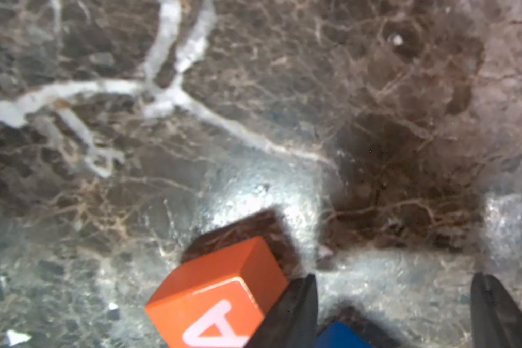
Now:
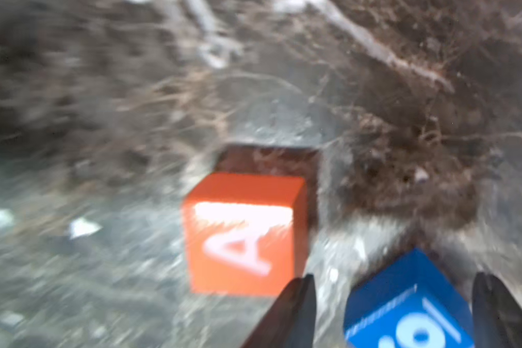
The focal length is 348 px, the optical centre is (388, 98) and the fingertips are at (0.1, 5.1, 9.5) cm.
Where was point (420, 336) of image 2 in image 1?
out of view
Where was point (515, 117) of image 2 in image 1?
[405, 186]
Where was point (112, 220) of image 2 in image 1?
[41, 328]
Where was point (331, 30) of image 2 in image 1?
[204, 127]
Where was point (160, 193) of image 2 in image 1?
[79, 297]
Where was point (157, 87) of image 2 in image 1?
[55, 202]
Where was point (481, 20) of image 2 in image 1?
[349, 98]
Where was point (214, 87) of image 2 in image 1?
[106, 195]
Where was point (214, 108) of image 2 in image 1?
[111, 214]
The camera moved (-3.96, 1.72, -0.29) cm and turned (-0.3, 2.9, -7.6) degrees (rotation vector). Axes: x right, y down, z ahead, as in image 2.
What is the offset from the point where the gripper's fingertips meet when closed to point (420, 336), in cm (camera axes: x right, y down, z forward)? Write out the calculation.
Match in image 1: out of view, so can't triangulate
Depth by eye ≈ 10.2 cm
Right of the camera ≈ 0.9 cm
Down from the camera ≈ 6.5 cm
Offset = (right, down, depth) - fingertips = (0.9, 6.5, 10.2) - (0.1, 5.1, 9.5) = (0.8, 1.4, 0.7) cm
Between the fingers? maybe
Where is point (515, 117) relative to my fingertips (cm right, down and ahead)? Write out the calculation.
Match in image 1: (405, 186)
Lens distortion: small
With the camera's turn undone = (405, 186) rotated by (0.3, -2.9, 7.6) degrees = (376, 184)
Shift in x = 376 - 515 = -139 px
Pixels from centre = 376 - 388 = -12 px
Depth = (focal length * move right - pixels from centre * move ahead) / shift = (348 * (-3.96) - (-12) * (-0.29)) / (-139) = (-1378.08 - 3.48) / (-139) = -1381.56 / (-139) = 9.9 cm
Right of the camera = (x - centre x) * depth / focal length = (515 - 388) * 9.9 / 348 = 3.6 cm
Down from the camera = (y - centre y) * depth / focal length = (117 - 98) * 9.9 / 348 = 0.5 cm
Offset = (right, down, depth) - fingertips = (3.6, 0.5, 9.9) - (0.1, 5.1, 9.5) = (3.5, -4.6, 0.4) cm
Between the fingers? no
